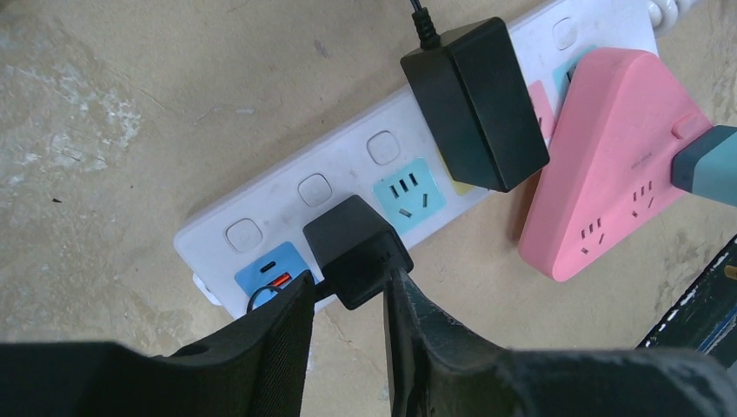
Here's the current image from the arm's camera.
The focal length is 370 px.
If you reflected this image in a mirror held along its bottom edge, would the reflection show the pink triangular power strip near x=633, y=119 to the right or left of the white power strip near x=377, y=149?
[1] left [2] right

2

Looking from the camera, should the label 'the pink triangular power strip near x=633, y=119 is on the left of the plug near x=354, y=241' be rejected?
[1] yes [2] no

1

